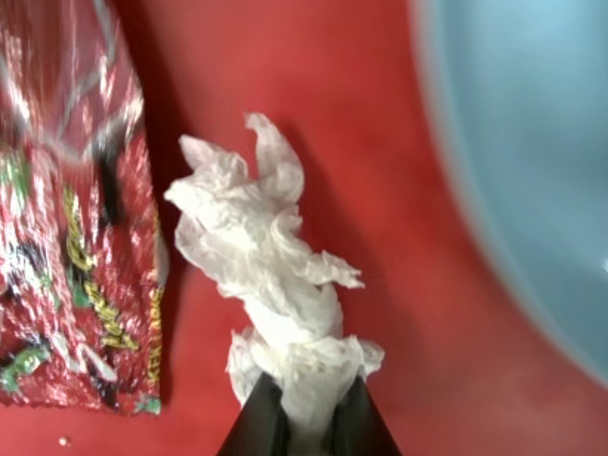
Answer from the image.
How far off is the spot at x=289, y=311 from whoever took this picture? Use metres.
0.084

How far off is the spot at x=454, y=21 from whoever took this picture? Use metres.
0.081

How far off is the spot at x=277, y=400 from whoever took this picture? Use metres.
0.078

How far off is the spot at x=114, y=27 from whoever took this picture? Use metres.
0.085

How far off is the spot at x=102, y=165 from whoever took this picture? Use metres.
0.092

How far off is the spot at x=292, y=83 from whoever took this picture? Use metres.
0.090

